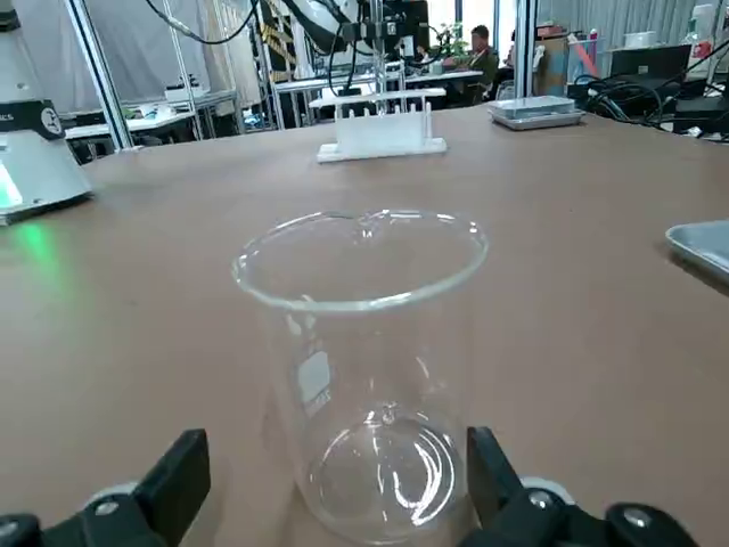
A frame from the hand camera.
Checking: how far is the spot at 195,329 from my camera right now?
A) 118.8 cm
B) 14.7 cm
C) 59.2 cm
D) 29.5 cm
D)
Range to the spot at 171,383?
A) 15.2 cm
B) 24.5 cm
B)
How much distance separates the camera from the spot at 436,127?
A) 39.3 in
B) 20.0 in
A)
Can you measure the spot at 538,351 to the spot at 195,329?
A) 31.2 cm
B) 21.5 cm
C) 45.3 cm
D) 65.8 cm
B)
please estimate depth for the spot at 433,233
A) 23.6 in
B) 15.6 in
B)
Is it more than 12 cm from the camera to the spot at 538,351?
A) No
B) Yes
B)
